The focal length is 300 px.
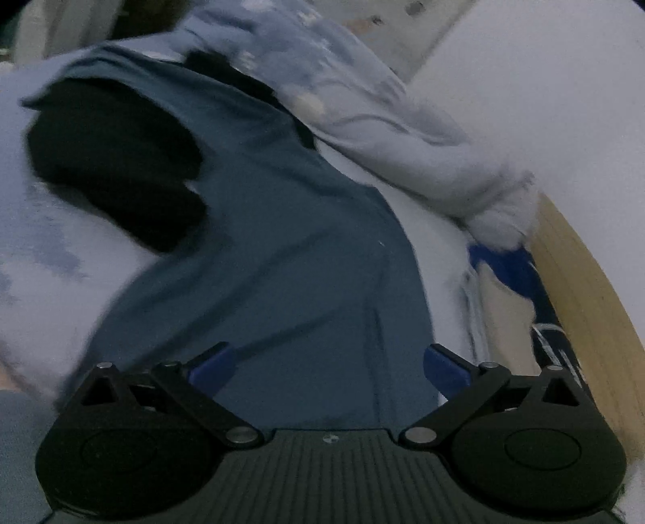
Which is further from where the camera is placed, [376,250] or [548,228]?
[548,228]

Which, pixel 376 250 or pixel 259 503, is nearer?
pixel 259 503

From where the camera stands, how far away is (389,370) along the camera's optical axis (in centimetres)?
38.4

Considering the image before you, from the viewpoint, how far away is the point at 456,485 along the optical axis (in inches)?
1.67

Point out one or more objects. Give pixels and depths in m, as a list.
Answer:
- rumpled light floral duvet [383,117]: 0.733 m

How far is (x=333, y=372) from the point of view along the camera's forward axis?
33.0 cm

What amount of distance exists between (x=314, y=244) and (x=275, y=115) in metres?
0.239

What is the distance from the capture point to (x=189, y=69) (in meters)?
0.354

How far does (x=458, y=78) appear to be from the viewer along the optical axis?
3.370 ft

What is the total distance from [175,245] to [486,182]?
0.917 metres

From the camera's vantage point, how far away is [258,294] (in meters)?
0.328

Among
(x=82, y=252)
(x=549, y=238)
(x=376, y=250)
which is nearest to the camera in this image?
(x=82, y=252)

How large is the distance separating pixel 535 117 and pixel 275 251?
1458mm

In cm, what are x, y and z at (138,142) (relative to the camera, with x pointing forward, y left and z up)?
(25.6, 21.2, 14.5)

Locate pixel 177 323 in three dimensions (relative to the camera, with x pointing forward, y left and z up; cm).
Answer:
(25.0, 14.3, -4.5)

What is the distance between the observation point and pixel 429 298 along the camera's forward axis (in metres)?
0.582

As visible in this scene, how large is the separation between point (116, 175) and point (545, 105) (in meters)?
1.633

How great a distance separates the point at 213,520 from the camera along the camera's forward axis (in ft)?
0.108
